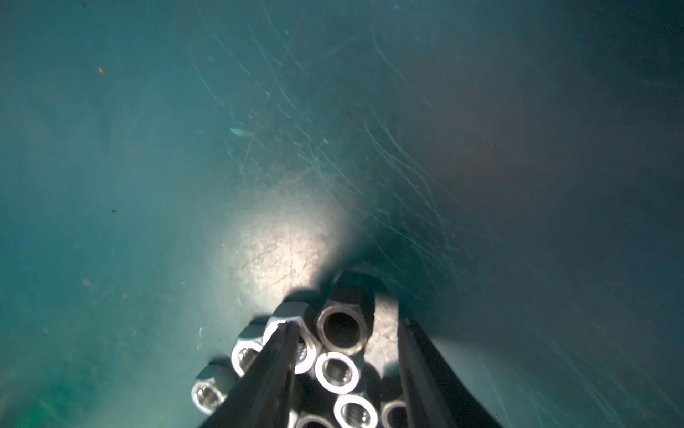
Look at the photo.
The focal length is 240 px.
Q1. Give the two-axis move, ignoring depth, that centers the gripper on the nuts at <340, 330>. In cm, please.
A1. left: 0.0 and up: 0.4

